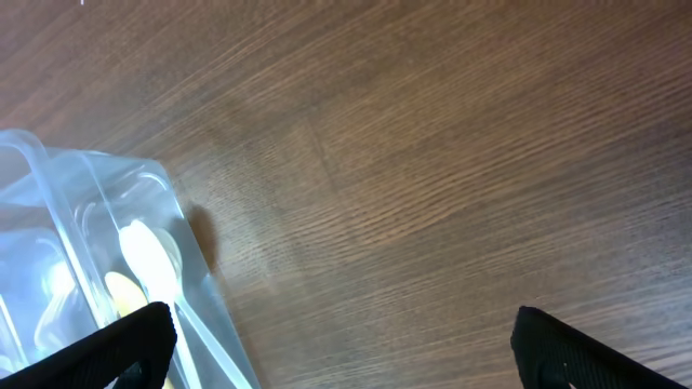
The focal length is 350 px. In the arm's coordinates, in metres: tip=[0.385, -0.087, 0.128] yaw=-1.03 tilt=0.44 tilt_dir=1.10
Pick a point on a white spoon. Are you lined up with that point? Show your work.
White spoon: pixel (147, 259)
Spot straight below the gripper: (395, 234)
Error right in the image ≈ -0.177 m
Error up in the image ≈ -0.025 m
Image right, in the arm's axes = (cos(yaw), sin(yaw)) = (cos(-1.03), sin(-1.03)) = (0.515, -0.857)
Image up, in the arm's axes = (-sin(yaw), cos(yaw)) = (0.857, 0.515)
Move = error right × image right + error up × image up = -0.177 × (0.515, -0.857) + (-0.025) × (0.857, 0.515) = (-0.113, 0.139) m
Target = tip + move = (0.385, -0.087) + (-0.113, 0.139) = (0.272, 0.052) m
Distance to move = √((-0.113)² + 0.139²) = 0.179 m
Lined up (within 0.02 m)? 0.179 ≥ 0.02, so no
